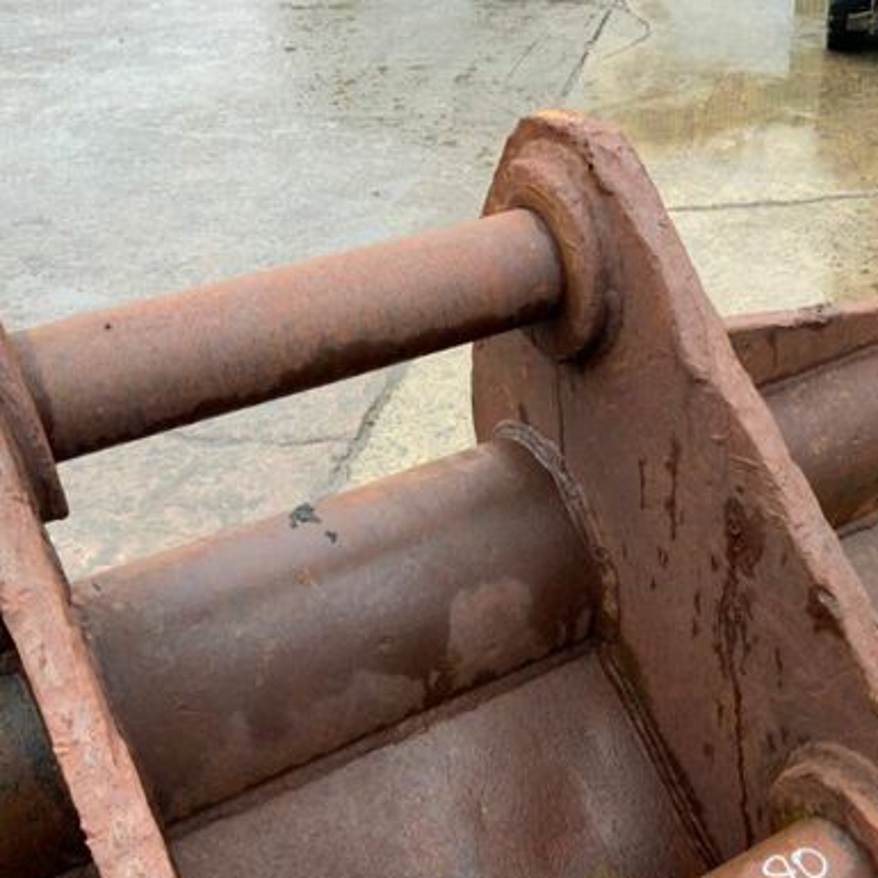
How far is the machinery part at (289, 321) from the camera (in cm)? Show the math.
Opposite edges: (36, 397), (556, 248)
Physical span: about 40.7 cm
Apparent span = sqrt((556 - 36)^2 + (397 - 248)^2) = 541 px
Focal length: about 1150 px
Distance from the camera = focal length * physical span / apparent span = 1150 * 40.7 / 541 = 86.5 cm
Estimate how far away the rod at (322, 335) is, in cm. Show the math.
Opposite edges: (34, 399), (555, 250)
Physical span: about 40.7 cm
Apparent span = sqrt((555 - 34)^2 + (399 - 250)^2) = 542 px
Distance from the camera = focal length * physical span / apparent span = 1150 * 40.7 / 542 = 86.4 cm
